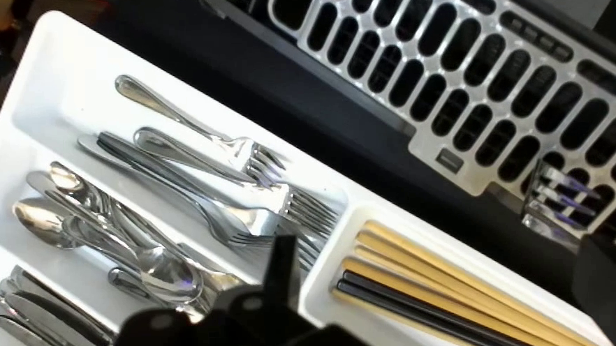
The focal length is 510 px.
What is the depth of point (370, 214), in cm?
36.7
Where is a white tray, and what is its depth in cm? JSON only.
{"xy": [64, 102], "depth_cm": 42.9}
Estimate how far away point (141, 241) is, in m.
0.418
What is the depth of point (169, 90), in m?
0.390
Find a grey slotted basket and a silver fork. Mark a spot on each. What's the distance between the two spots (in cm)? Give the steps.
Grey slotted basket: pixel (508, 95), depth ≈ 21.9 cm
Silver fork: pixel (554, 192), depth ≈ 22.3 cm
Offset across the image ≈ 4.6 cm
Depth offset = 22.3 - 21.9 = 0.4 cm
Distance = √(offset across the image² + depth offset²) = √(4.6² + 0.4²) = 4.6 cm
